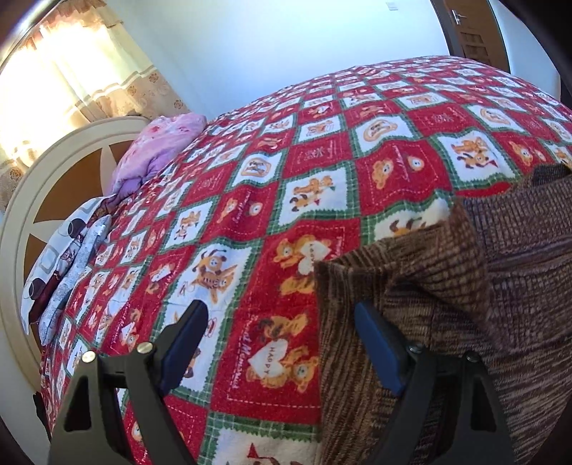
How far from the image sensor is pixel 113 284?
308mm

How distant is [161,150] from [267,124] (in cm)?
57.4

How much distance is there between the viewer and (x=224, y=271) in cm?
20.0

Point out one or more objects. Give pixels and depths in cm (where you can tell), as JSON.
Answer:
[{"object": "brown-and-purple striped knit garment", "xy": [447, 286]}, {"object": "pink floral pillow", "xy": [157, 150], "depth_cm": 78.0}]

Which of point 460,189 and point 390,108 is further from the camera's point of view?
point 390,108

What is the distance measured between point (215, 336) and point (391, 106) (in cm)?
39.0

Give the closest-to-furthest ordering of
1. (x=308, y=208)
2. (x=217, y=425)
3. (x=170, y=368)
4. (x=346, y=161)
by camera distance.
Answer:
(x=170, y=368) < (x=217, y=425) < (x=308, y=208) < (x=346, y=161)

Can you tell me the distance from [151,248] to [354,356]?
1.095 ft

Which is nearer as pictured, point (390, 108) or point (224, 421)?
point (224, 421)

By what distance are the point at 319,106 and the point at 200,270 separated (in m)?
0.42

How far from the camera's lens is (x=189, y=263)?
0.23m

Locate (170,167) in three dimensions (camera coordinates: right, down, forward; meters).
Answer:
(-0.379, -0.267, 0.661)

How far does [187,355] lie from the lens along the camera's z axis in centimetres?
7.9

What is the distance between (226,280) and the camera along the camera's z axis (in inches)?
7.52

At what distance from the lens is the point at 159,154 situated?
0.77 metres

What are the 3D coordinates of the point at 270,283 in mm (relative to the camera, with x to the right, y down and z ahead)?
(-7, 30, 167)

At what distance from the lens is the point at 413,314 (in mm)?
90

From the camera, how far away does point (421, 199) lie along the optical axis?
142mm
